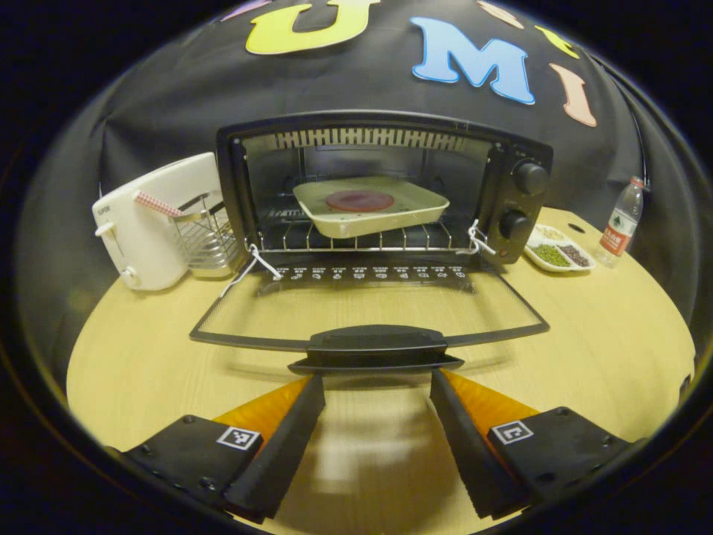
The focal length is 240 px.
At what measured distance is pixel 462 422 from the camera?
0.245 ft

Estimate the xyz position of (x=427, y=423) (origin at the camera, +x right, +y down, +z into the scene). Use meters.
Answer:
(0.050, 0.130, 0.133)

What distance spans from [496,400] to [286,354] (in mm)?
172

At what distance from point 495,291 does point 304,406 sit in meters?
0.251

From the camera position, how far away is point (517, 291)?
0.805 ft

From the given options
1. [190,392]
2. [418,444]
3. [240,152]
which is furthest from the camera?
[240,152]

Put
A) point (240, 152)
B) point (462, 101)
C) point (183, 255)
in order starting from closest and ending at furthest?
point (240, 152)
point (183, 255)
point (462, 101)

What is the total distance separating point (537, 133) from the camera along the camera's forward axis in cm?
40.6

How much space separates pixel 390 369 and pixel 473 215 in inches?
8.09

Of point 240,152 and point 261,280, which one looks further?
point 261,280

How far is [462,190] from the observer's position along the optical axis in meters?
0.261

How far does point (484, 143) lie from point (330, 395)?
30.0 cm

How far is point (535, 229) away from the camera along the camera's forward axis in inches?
14.27

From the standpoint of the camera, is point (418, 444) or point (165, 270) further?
point (165, 270)

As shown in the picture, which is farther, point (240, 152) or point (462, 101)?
point (462, 101)

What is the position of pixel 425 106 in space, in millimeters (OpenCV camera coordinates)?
(150, -419, 407)

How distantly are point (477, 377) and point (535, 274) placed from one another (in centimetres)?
21.7

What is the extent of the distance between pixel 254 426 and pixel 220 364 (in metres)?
0.137

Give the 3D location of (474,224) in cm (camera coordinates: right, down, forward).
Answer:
(13.1, -5.6, 23.7)

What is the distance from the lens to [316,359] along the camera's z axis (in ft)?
0.462

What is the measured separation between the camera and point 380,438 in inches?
4.99

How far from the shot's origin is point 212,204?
320 millimetres

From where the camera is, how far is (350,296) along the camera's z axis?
0.260 meters
